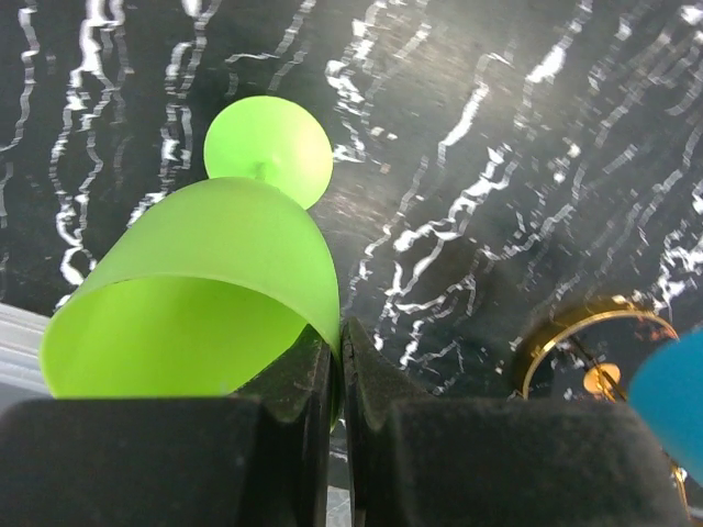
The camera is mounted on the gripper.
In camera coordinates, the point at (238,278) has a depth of 0.103 meters.
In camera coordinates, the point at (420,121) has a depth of 0.310 meters.
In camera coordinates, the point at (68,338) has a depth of 0.125 meters.
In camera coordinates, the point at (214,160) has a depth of 0.247 meters.
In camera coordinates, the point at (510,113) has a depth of 0.311 meters.
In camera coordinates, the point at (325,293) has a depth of 0.128 meters.
